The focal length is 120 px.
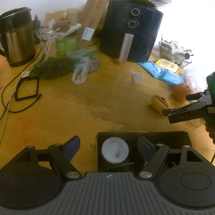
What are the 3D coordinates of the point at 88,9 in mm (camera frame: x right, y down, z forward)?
(-85, -428, 404)

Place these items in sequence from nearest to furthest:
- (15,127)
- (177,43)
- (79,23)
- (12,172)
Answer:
1. (12,172)
2. (15,127)
3. (79,23)
4. (177,43)

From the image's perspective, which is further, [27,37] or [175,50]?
[175,50]

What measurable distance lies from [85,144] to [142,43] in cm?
46.1

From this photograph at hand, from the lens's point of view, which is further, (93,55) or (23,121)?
(93,55)

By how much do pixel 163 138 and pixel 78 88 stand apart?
11.69 inches

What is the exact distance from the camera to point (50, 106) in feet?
1.095

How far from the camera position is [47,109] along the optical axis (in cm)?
32.7

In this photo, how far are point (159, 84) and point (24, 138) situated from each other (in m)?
0.528

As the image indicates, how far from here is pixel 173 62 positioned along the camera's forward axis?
54.2 centimetres

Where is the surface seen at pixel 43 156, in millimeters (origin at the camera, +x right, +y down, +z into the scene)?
(-50, 38, 81)

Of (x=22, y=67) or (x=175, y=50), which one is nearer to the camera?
(x=22, y=67)

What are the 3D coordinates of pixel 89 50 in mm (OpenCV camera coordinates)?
(-82, -253, 504)

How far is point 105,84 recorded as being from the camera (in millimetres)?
425

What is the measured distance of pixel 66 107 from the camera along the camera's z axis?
0.343m

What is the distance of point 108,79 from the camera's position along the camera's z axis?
0.443 meters

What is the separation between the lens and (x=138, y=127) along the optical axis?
1.120 feet

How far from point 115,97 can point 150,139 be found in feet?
0.590

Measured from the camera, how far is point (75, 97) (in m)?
0.368

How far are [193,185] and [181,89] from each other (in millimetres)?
456

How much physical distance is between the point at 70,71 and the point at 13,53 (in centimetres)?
29.5

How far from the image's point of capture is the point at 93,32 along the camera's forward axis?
18.59 inches

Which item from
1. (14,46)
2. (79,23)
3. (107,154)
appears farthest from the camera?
(79,23)
